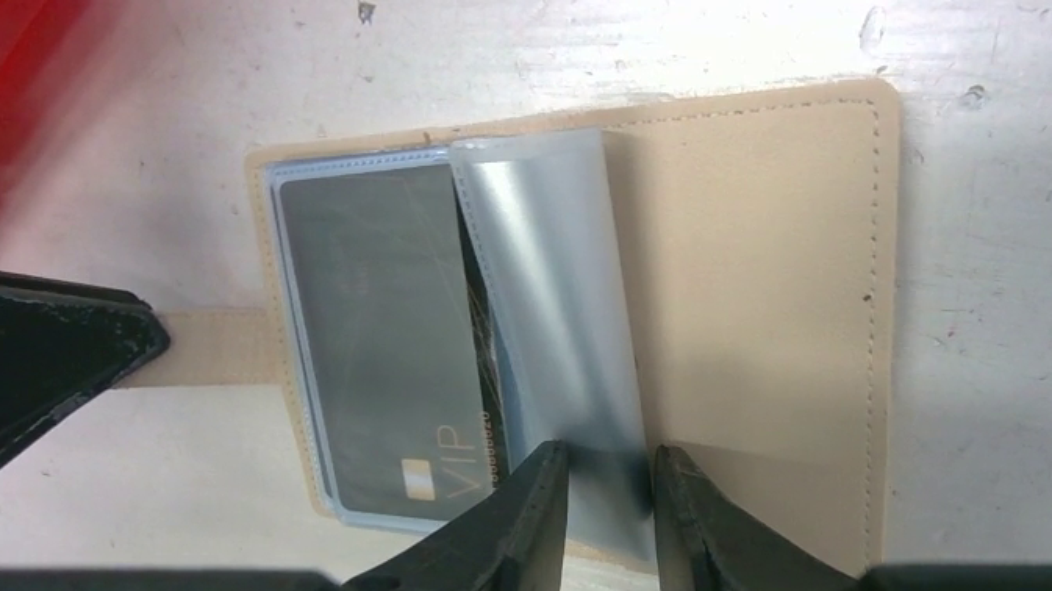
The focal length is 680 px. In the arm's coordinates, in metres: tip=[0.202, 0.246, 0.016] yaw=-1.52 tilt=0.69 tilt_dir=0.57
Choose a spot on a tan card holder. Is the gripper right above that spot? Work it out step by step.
Tan card holder: pixel (754, 175)
Going straight down, the gripper lands at: (610, 456)
Offset right in the picture: about 0.026 m
Offset up in the picture: about 0.060 m
Picture right, in the arm's axes = (cos(yaw), sin(yaw)) = (cos(-1.52), sin(-1.52)) = (0.051, -0.999)
Picture up, in the arm's axes = (-sin(yaw), cos(yaw)) = (0.999, 0.051)
Move = offset right * picture right + offset up * picture up = 0.026 * (0.051, -0.999) + 0.060 * (0.999, 0.051) = (0.061, -0.023) m
Goal = tip + move = (0.202, 0.246) + (0.061, -0.023) = (0.263, 0.223) m
Distance to move = sqrt(0.061^2 + (-0.023)^2) = 0.065 m
Lined up (within 0.02 m)? 0.065 >= 0.02, so no
